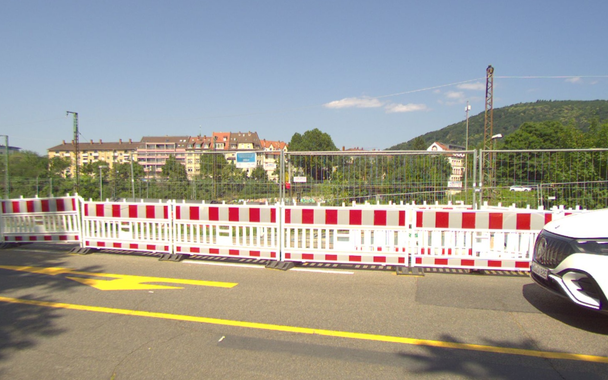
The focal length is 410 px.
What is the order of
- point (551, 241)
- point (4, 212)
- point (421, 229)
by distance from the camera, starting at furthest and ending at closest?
1. point (4, 212)
2. point (421, 229)
3. point (551, 241)

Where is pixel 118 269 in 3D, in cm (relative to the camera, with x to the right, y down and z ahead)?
(-313, 130, 669)

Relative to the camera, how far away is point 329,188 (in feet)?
92.8

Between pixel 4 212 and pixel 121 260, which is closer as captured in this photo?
pixel 121 260

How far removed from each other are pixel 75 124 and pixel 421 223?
5534 cm

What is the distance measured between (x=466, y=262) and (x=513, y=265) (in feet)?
2.60

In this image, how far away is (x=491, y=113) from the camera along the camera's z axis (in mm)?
32179

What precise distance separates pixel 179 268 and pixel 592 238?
5.71m

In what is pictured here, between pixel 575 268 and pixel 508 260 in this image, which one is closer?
pixel 575 268

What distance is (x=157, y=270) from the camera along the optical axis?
6.72 metres

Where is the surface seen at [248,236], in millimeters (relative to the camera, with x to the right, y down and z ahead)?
(-1401, 1133, 10122)

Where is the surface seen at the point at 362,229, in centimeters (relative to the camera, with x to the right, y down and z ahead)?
(101, 67, 727)

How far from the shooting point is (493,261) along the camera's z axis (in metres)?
6.64

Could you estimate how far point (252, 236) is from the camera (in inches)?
436

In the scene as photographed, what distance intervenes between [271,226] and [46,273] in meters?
3.88

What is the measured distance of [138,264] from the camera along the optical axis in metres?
7.19

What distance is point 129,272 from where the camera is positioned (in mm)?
6543

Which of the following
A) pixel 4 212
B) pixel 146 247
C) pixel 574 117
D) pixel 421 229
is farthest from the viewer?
pixel 574 117

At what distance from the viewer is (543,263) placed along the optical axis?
5.05m

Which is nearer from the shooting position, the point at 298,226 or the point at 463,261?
the point at 463,261

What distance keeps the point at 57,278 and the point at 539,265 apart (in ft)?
22.1

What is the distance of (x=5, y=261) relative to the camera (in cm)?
720

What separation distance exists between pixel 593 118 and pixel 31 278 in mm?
24586
